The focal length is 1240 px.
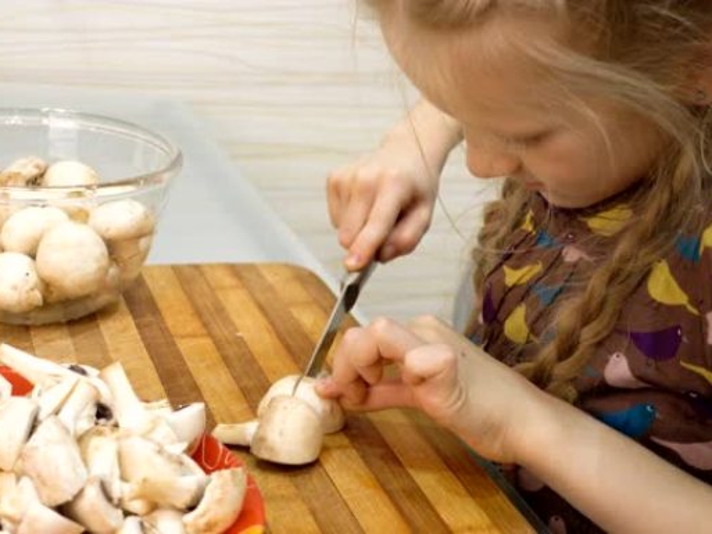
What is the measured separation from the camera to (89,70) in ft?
4.63

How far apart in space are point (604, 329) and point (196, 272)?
356 mm

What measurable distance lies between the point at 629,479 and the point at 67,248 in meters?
0.42

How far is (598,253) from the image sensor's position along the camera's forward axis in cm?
89

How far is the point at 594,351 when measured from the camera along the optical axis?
2.81ft

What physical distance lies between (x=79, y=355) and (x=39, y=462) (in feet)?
0.87

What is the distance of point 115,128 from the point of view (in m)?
1.06

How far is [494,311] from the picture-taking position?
979 millimetres

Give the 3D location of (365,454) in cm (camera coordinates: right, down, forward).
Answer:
(1, 12, 79)

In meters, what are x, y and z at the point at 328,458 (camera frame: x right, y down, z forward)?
(-0.02, 0.12, 0.78)

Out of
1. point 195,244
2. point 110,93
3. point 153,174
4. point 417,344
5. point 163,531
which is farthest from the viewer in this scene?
point 110,93

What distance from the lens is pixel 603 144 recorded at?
751mm

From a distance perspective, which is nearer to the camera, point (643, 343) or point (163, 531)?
point (163, 531)

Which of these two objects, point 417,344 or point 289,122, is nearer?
point 417,344

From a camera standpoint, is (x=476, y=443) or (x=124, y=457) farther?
(x=476, y=443)

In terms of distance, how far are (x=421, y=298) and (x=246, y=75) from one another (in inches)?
18.2

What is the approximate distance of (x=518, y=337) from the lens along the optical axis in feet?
3.10

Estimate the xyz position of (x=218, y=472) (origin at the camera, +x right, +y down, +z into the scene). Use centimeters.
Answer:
(-7, 11, 66)

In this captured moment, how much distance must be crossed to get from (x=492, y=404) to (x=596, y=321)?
119 millimetres

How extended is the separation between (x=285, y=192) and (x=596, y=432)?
0.86 metres

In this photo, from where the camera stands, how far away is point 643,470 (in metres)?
0.77

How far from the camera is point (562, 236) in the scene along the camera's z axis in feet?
3.07

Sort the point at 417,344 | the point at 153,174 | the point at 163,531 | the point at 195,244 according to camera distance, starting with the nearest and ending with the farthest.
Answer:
the point at 163,531 → the point at 417,344 → the point at 153,174 → the point at 195,244
